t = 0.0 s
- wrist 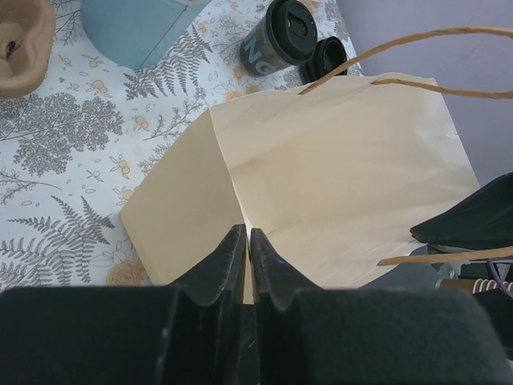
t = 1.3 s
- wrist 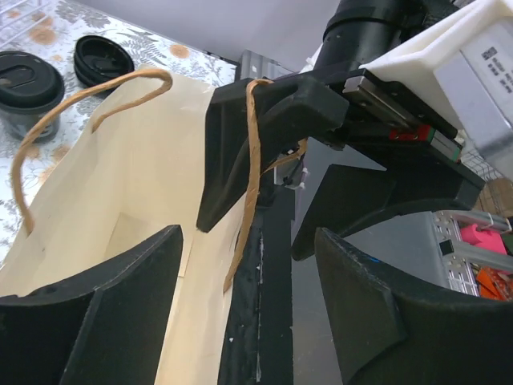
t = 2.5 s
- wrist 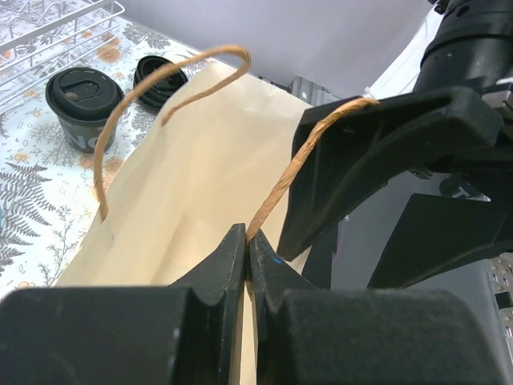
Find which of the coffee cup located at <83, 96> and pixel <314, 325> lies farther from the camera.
The coffee cup located at <83, 96>
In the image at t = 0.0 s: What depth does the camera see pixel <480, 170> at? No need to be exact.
Around 67 centimetres
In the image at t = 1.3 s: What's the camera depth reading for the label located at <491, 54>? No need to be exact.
Around 9 centimetres
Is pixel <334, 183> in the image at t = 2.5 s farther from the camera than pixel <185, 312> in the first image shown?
Yep
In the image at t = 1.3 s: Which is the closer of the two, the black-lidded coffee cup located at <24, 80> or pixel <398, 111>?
Pixel <398, 111>
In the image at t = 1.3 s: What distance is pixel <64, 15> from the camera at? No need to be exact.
Around 57 centimetres
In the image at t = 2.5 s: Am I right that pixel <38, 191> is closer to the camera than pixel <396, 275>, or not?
Nope
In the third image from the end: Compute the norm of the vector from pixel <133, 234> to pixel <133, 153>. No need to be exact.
Around 10 centimetres
